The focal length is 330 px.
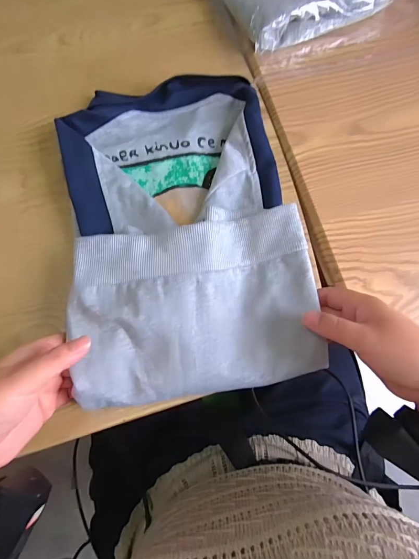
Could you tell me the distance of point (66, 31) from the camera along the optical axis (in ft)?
1.436

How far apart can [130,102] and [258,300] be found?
27.8 centimetres

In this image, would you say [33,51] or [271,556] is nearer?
[271,556]

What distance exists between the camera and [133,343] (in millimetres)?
294

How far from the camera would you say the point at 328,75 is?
418mm

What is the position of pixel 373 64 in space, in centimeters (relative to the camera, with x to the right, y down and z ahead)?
(21.2, -27.8, 42.4)

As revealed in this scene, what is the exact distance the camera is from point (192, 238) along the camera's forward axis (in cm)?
30.6

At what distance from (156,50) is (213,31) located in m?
0.079

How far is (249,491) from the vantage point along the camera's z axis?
0.990ft

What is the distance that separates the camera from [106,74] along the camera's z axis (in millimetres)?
423

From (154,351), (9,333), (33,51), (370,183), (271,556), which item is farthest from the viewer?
(33,51)

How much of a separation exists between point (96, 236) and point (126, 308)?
0.078m

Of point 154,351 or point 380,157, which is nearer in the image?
point 154,351

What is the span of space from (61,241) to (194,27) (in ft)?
1.080

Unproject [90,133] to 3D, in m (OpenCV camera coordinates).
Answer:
(-0.135, -0.166, 0.382)

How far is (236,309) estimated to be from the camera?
315 mm

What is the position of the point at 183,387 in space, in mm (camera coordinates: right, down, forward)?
(-22, 95, 298)

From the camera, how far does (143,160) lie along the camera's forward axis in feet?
1.243

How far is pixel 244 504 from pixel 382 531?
0.113m

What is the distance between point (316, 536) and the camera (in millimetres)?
198

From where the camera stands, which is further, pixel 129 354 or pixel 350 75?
pixel 350 75

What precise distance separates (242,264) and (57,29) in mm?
408

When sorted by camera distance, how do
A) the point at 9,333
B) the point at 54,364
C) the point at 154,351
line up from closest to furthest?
the point at 54,364 → the point at 154,351 → the point at 9,333
